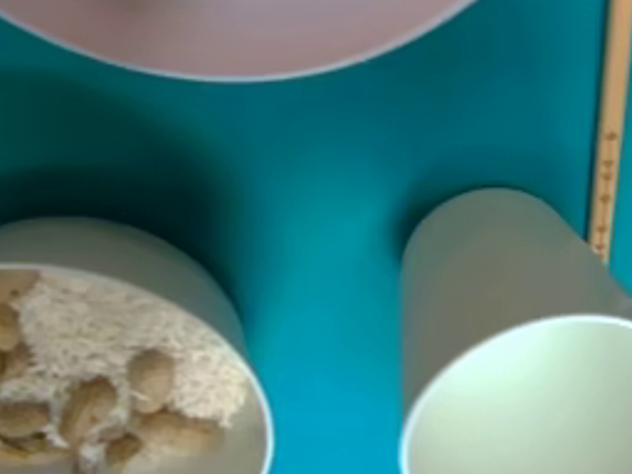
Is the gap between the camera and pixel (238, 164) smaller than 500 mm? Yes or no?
Yes
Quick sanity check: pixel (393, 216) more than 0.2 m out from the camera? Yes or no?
Yes
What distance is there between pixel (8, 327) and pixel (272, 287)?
Approximately 8.0 cm
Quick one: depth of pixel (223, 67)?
Approximately 20.9 cm
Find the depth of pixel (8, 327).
Approximately 25.9 cm
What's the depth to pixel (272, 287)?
Approximately 26.9 cm
